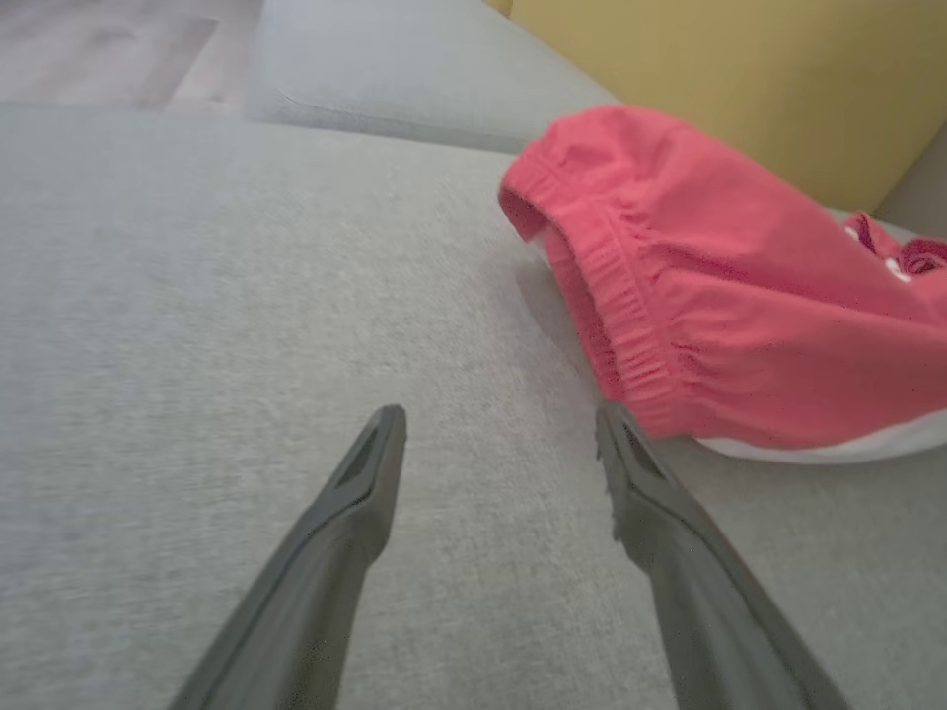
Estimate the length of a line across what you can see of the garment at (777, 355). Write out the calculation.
Physical span ≈ 8.4 cm
Edge pixels: (736, 456), (834, 218)
Apparent span = √((834 − 736)² + (456 − 218)²) = 257 px
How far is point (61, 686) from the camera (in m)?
0.096
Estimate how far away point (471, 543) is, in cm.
13.9
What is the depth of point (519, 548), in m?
0.141
